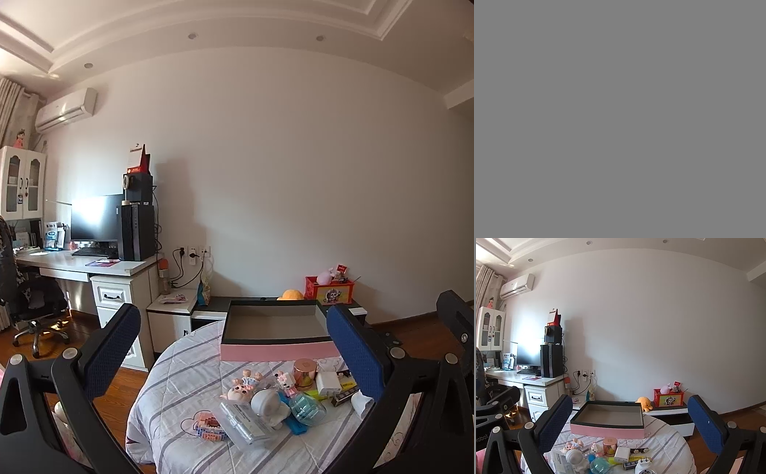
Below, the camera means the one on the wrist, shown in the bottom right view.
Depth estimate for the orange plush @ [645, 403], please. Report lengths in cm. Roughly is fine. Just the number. 135
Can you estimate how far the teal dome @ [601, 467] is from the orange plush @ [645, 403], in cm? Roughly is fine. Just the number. 116
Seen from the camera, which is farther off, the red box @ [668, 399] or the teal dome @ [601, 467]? red box
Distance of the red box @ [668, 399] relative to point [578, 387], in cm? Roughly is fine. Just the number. 110
